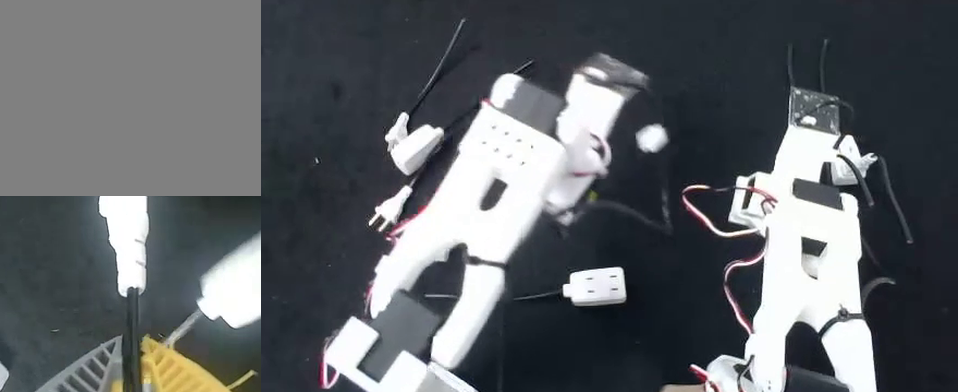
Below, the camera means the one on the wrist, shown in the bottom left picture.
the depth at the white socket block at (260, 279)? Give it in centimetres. about 19.7 centimetres
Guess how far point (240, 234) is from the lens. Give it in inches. about 8.1 inches
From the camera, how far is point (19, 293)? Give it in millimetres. about 230 millimetres
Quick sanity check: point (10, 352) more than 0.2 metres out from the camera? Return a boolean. true
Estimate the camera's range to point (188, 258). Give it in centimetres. about 21.5 centimetres
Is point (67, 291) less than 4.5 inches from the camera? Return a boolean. false
